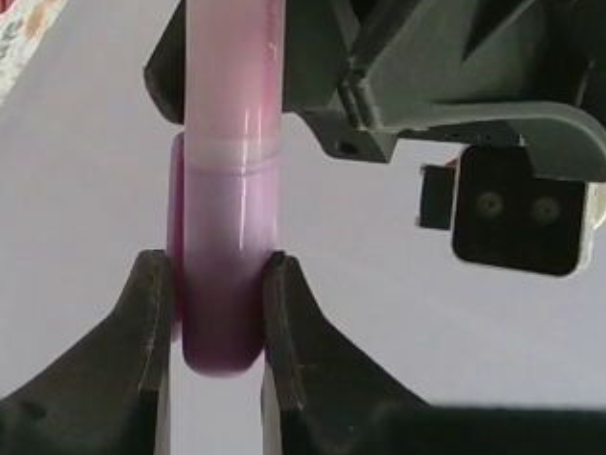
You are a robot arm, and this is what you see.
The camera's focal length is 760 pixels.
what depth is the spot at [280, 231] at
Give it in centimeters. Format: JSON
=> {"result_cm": 65}
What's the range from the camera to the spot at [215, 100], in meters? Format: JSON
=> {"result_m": 0.13}
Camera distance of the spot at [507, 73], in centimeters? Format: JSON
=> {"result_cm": 16}
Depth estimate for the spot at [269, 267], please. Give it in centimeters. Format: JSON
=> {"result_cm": 13}
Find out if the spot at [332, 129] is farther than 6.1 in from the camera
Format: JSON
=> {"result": true}
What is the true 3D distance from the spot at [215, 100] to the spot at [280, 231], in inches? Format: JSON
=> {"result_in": 20}
